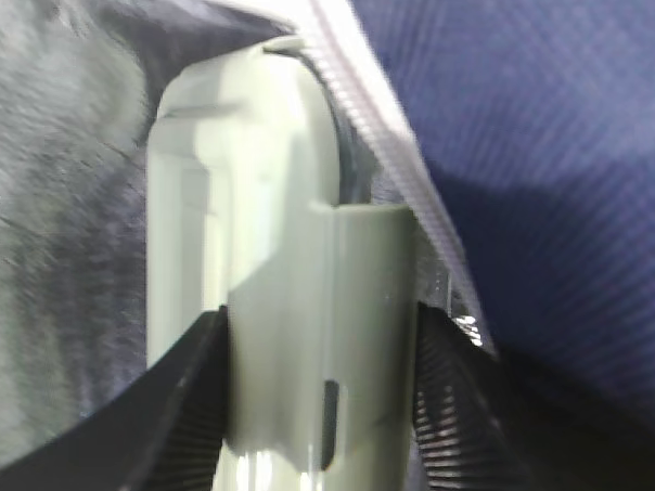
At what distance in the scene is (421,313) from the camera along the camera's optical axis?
110 mm

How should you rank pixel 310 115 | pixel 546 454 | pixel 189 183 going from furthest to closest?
pixel 189 183
pixel 310 115
pixel 546 454

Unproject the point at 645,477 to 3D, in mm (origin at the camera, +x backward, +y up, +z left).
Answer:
(-61, -26, -36)

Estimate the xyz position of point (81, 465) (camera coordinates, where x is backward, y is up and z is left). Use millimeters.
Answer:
(-64, -26, 29)

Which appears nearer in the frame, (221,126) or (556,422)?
(556,422)

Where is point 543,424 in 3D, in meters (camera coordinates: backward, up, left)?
(-0.075, -0.025, -0.030)

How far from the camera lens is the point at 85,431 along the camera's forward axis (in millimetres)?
72

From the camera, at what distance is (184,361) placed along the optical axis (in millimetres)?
91

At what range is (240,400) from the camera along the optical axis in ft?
0.356

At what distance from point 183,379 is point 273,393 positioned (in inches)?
0.87

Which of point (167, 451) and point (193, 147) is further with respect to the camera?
point (193, 147)

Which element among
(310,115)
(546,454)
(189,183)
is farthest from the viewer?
(189,183)

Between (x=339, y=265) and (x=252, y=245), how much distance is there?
1.8cm

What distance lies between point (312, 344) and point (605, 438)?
0.047m

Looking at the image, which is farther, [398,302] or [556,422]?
[398,302]

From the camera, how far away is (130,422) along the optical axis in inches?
2.93

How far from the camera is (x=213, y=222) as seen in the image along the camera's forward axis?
0.119 m

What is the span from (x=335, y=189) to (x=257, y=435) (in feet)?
0.165

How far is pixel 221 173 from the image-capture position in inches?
4.44

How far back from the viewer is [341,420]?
98mm

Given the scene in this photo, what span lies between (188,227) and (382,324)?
0.186 ft

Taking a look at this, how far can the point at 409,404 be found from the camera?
0.364ft

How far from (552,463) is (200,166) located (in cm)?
9.0
